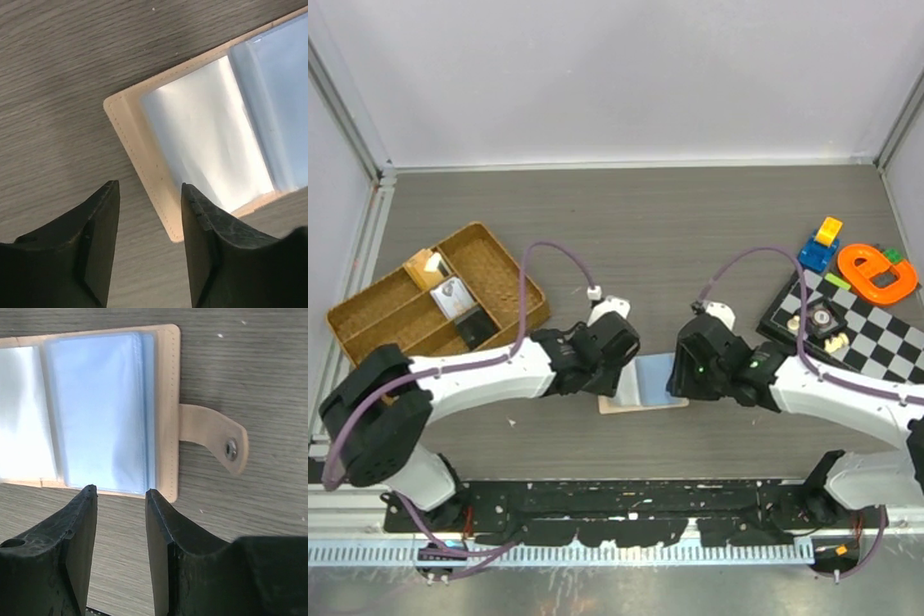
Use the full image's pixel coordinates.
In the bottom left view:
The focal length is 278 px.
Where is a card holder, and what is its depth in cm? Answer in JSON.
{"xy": [167, 417], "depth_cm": 16.2}
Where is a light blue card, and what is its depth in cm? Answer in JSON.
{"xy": [103, 411], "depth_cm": 17.1}
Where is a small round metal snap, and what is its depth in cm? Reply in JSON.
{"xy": [232, 449], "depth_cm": 12.4}
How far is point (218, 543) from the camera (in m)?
0.075
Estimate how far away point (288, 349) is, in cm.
13.2
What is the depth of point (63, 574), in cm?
6.9
